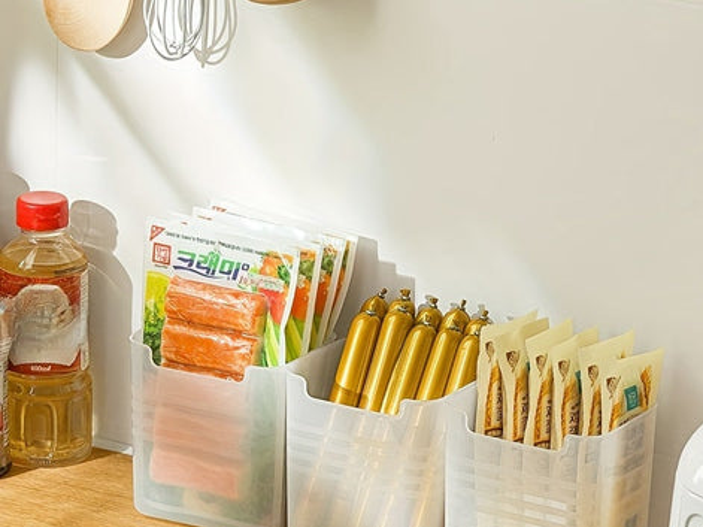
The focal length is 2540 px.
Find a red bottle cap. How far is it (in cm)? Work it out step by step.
Location: (42, 211)
Edge pixels: (17, 209), (67, 211)
Size in pixels = √((67 - 17)² + (211 - 209)²) = 50 px
Actual size ≈ 3.8 cm
Depth = focal length × actual size / size in pixels = 2540 × 3.8 / 50 = 193.0 cm
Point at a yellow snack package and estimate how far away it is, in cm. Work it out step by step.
Location: (542, 382)
Edge pixels: (535, 445), (550, 327)
Size in pixels = √((550 - 535)² + (445 - 327)²) = 119 px
Actual size ≈ 8.2 cm
Depth = focal length × actual size / size in pixels = 2540 × 8.2 / 119 = 175.0 cm
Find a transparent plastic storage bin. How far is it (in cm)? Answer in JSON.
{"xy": [367, 479], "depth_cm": 180.5}
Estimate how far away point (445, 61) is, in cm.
179.9
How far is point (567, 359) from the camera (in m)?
1.740
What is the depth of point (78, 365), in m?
1.949
